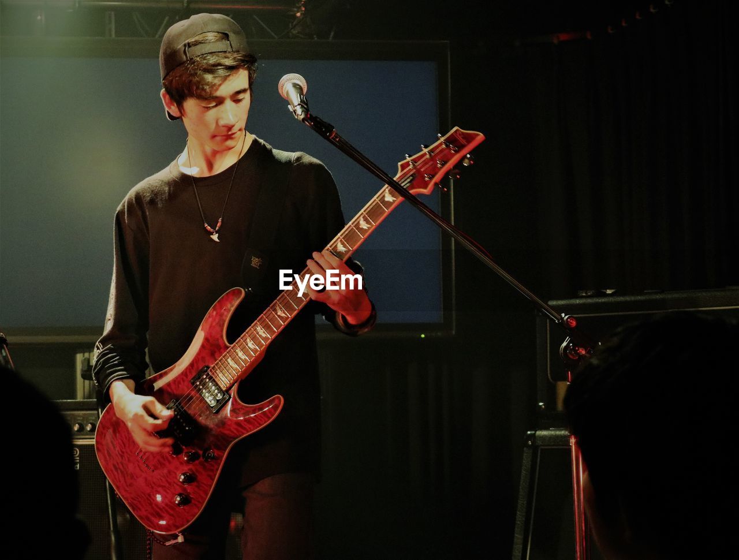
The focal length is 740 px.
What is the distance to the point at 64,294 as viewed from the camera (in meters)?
3.11

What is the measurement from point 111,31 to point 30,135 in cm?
58

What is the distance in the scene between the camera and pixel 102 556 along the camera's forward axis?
268 centimetres

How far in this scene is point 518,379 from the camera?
344cm

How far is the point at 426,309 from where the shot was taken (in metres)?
3.22

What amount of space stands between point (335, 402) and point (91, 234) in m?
1.29

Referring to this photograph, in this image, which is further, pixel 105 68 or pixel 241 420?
pixel 105 68

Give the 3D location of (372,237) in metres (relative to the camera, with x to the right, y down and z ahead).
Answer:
(0.01, -0.18, 3.16)

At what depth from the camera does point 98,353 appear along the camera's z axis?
2697 millimetres

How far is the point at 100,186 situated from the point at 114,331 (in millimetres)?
762

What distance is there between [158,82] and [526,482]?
7.18 ft

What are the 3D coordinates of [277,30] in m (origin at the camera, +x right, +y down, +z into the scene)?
(-0.40, -1.10, 3.25)

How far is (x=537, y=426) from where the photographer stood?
3449mm

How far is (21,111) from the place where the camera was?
3123 mm

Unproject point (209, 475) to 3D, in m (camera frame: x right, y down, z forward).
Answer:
(-0.52, 0.63, 2.39)

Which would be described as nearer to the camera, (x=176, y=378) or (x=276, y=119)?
(x=176, y=378)

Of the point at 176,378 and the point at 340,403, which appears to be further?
the point at 340,403

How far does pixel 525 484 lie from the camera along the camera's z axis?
2.80 meters

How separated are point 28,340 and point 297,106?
1756mm

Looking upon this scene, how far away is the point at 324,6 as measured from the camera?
3158mm

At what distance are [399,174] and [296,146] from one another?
688 millimetres
